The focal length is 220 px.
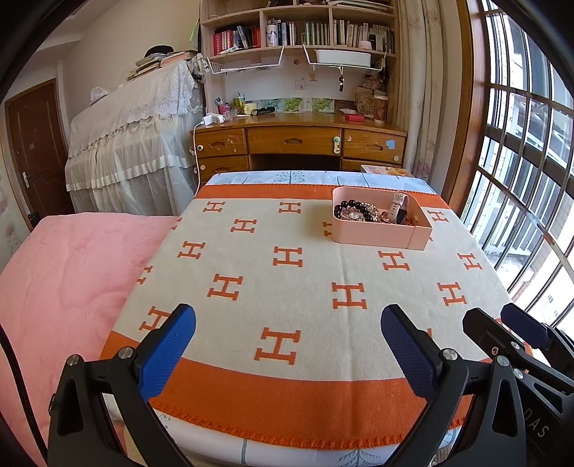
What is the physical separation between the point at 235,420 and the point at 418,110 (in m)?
1.246

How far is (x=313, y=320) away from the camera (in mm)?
258

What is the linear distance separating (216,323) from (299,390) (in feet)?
0.431

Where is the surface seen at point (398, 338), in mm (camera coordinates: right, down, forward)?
(52, 44, 86)

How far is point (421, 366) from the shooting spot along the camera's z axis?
0.064 metres

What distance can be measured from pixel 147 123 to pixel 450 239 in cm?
154.3

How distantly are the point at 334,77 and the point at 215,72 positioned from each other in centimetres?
78.7

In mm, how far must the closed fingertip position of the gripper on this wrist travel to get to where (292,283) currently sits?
177

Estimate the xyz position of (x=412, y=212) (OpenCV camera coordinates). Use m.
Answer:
(0.255, -0.062, 0.391)

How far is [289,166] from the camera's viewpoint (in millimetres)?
1202

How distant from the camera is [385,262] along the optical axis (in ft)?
1.070

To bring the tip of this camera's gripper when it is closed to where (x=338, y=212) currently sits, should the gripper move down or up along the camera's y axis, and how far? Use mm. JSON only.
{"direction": "up", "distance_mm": 95}

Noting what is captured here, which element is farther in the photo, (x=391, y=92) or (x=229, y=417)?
(x=391, y=92)

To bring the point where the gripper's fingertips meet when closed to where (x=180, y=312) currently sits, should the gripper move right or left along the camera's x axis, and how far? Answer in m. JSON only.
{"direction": "left", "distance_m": 0.052}

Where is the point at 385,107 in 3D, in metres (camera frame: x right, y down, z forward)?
(0.571, -0.777, 0.995)

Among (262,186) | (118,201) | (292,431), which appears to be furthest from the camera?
(118,201)

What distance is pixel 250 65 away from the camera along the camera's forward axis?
3.758 ft

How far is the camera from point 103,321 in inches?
14.62

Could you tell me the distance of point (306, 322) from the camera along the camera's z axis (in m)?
0.257

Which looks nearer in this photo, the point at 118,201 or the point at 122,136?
the point at 122,136

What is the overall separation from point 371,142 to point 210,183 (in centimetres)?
82.0

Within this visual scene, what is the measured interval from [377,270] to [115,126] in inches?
68.70

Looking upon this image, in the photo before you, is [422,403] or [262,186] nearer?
[422,403]

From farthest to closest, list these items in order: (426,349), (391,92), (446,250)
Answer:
(391,92)
(446,250)
(426,349)

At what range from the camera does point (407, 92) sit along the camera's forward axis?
789mm

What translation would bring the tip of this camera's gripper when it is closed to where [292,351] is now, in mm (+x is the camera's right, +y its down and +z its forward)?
(8, 87, 98)

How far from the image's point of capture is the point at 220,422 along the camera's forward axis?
0.162m
